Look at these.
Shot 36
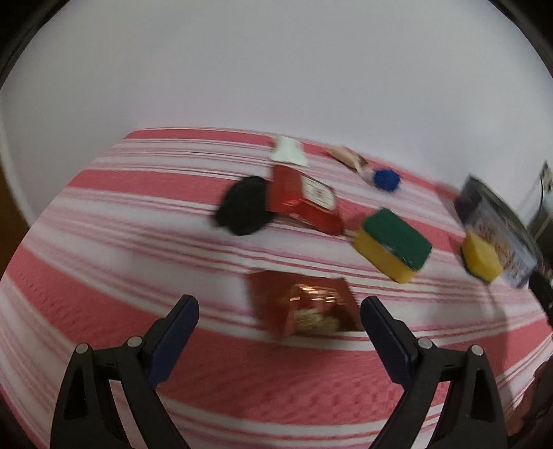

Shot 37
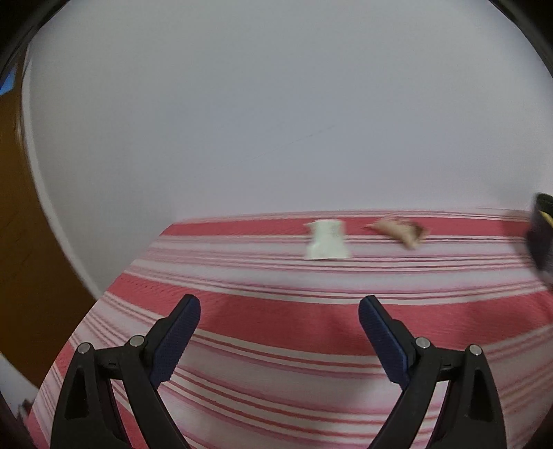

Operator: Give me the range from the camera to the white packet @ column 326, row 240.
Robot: 25.5 cm
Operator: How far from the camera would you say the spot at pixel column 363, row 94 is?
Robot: 23.2 cm
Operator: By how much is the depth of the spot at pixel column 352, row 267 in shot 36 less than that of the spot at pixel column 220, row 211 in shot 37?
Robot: 24.5 cm
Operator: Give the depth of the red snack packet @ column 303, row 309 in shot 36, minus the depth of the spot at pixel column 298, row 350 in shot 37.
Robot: -3.6 cm
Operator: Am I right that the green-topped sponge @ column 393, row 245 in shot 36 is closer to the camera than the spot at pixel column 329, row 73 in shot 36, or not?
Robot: yes
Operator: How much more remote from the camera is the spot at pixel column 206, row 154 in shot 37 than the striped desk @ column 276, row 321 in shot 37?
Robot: 17.3 cm
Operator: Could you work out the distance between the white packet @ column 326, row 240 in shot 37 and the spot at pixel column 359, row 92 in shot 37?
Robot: 21.7 cm
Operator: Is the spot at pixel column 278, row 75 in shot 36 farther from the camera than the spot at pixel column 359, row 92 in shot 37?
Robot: yes
